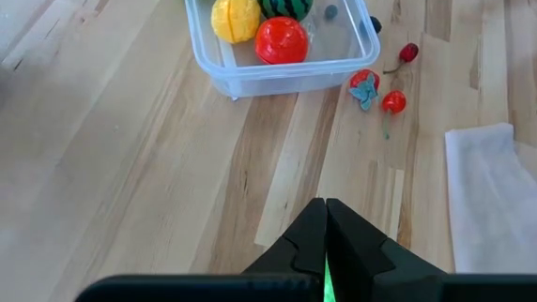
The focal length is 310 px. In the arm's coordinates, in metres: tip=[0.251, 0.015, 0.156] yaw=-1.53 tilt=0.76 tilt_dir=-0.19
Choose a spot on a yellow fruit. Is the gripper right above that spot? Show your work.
Yellow fruit: at (237, 9)
Going straight down, the gripper lands at: (275, 256)
Offset right in the picture ≈ -0.051 m
Offset up in the picture ≈ 0.232 m
Picture right, in the arm's axes = (cos(yaw), sin(yaw)) = (cos(-1.53), sin(-1.53)) = (0.041, -0.999)
Picture up, in the arm's axes = (-sin(yaw), cos(yaw)) = (0.999, 0.041)
Move = offset right * picture right + offset up * picture up = -0.051 * (0.041, -0.999) + 0.232 * (0.999, 0.041) = (0.230, 0.060) m
Goal = tip + move = (0.251, 0.015) + (0.230, 0.060) = (0.481, 0.075) m
Distance to move = sqrt(0.230^2 + 0.060^2) = 0.238 m
Lined up (within 0.02 m)? 0.238 >= 0.02, so no
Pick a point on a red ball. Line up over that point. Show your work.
Red ball: at (283, 39)
Going straight down, the gripper lands at: (275, 256)
Offset right in the picture ≈ -0.004 m
Offset up in the picture ≈ 0.201 m
Picture right, in the arm's axes = (cos(yaw), sin(yaw)) = (cos(-1.53), sin(-1.53)) = (0.041, -0.999)
Picture up, in the arm's axes = (-sin(yaw), cos(yaw)) = (0.999, 0.041)
Move = offset right * picture right + offset up * picture up = -0.004 * (0.041, -0.999) + 0.201 * (0.999, 0.041) = (0.201, 0.012) m
Goal = tip + move = (0.251, 0.015) + (0.201, 0.012) = (0.452, 0.027) m
Distance to move = sqrt(0.201^2 + 0.012^2) = 0.201 m
Lined up to begin with (within 0.02 m)? 0.201 >= 0.02, so no
